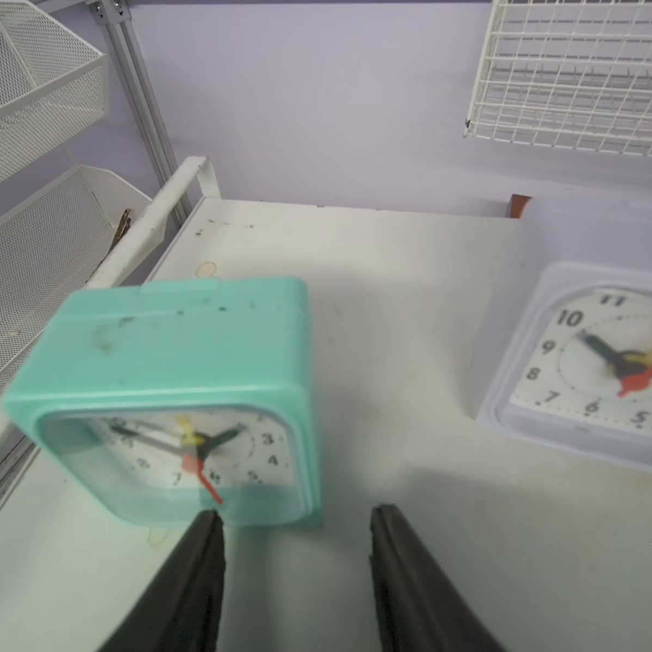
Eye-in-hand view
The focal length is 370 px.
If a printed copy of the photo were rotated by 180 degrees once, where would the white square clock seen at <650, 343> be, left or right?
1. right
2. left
2
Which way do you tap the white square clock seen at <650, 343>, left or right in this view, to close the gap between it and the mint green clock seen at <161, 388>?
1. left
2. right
1
